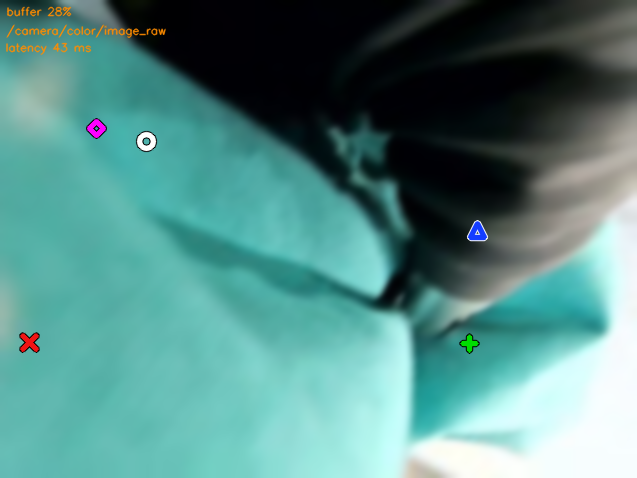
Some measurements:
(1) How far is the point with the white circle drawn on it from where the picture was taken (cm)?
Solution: It's roughly 6.6 centimeters from the lens.
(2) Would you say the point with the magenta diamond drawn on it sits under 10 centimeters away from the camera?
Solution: yes
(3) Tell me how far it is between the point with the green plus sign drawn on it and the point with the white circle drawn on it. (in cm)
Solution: Straight line: 9.8 centimeters.
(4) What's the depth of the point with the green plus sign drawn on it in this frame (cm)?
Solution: About 9.2 centimeters from the camera.
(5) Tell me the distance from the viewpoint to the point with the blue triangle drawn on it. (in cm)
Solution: Maybe 6.6 centimeters.
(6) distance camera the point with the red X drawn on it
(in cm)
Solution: About 2.9 centimeters.
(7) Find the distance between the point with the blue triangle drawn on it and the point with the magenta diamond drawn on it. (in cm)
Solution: About 7.9 centimeters.
